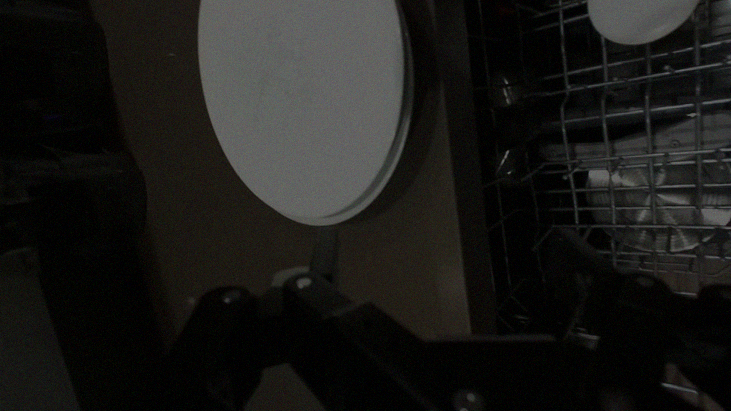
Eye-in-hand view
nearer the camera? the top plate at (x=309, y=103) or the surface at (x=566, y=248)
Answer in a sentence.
Pretty sure it's the surface at (x=566, y=248).
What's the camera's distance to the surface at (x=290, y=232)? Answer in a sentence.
It's 37.9 cm away.
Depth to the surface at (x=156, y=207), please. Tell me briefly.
Around 55.1 cm.
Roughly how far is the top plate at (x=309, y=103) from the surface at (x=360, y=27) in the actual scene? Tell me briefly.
Approximately 6.4 cm.
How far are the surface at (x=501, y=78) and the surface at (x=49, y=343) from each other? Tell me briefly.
About 74.4 cm, straight-line.
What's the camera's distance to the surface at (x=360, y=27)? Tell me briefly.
24.1 cm, roughly.
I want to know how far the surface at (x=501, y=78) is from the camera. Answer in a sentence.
I'd say 52.9 cm.
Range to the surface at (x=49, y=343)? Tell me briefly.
Close to 62.2 cm.
